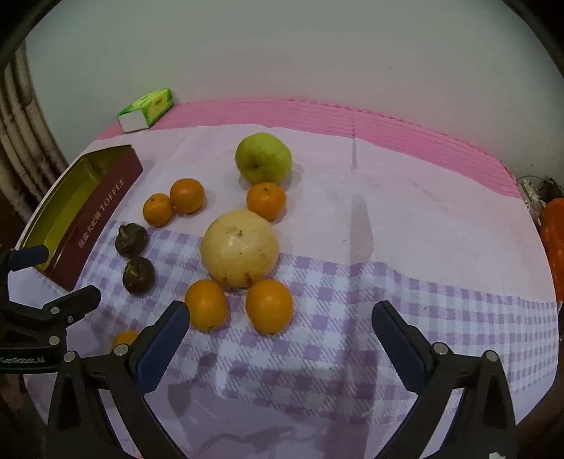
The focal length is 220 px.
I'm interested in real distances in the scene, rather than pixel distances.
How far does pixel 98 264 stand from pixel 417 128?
628 millimetres

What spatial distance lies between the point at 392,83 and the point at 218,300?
0.515m

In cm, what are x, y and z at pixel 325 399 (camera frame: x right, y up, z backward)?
(3.2, -11.3, -12.1)

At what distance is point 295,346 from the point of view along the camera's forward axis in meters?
0.146

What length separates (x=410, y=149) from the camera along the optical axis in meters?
0.325

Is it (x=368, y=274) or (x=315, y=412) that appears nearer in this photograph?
(x=315, y=412)

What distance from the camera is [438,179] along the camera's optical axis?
27.6cm

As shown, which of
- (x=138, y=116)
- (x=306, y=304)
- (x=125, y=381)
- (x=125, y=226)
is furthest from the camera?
(x=138, y=116)

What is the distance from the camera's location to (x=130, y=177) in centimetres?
26.1

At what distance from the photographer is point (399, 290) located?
0.170m

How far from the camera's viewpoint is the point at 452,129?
359mm

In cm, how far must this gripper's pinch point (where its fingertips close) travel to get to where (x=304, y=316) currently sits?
4.3

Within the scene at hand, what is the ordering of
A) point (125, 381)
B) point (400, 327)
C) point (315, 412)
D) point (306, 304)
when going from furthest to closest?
1. point (306, 304)
2. point (315, 412)
3. point (400, 327)
4. point (125, 381)

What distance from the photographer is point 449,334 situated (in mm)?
140

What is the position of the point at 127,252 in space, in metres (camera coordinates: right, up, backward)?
(-0.152, -0.013, -0.178)

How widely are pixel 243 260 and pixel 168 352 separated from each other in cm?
9.1

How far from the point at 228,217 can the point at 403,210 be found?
0.649ft

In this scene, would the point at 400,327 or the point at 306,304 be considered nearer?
the point at 400,327

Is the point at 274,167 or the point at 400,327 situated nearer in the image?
the point at 400,327

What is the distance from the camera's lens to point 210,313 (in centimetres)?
13.3

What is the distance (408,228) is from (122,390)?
262 millimetres

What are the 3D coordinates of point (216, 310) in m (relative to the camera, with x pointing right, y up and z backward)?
(-0.042, -0.048, -0.136)

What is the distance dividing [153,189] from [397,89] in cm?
51.0

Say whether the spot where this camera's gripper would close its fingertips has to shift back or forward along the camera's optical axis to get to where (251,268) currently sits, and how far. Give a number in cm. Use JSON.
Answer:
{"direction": "forward", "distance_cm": 3.1}

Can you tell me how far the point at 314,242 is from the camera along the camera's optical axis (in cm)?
20.2

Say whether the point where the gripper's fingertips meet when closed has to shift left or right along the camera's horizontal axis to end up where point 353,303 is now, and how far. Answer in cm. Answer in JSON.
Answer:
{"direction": "right", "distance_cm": 5.9}

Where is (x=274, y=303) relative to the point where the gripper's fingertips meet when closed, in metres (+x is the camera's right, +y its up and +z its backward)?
(-0.005, -0.007, -0.015)
